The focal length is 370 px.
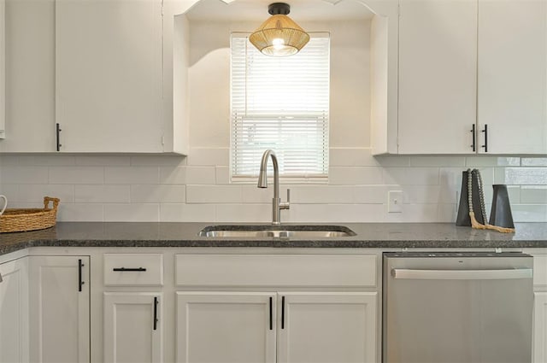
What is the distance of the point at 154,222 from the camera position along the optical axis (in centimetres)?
218

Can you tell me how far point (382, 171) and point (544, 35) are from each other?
104 centimetres

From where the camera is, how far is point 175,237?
1.69 meters

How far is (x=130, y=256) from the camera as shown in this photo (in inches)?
63.6

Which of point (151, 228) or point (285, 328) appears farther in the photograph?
point (151, 228)

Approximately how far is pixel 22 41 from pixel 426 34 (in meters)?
2.04

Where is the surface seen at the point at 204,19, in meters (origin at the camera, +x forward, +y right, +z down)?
(2.17, -0.40, -0.95)

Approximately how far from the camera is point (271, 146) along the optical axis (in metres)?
2.24

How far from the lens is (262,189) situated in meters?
2.22

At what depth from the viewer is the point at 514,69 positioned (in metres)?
1.88

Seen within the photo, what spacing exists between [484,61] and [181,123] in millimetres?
1610

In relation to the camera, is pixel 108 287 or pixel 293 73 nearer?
pixel 108 287

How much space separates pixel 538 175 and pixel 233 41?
1.98 metres

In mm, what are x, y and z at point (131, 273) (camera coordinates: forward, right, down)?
(1610, -615, 399)

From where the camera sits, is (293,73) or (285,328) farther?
(293,73)

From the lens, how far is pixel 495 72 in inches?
74.1

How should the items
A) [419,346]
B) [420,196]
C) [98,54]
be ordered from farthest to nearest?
[420,196] > [98,54] > [419,346]

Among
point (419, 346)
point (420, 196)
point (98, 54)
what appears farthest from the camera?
point (420, 196)

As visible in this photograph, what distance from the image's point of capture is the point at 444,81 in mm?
1890

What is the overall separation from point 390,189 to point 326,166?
397mm

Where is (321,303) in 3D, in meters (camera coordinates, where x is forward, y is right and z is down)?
(1.61, 0.21, 0.53)

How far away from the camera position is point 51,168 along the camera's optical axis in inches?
86.0

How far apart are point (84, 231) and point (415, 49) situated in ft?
6.24
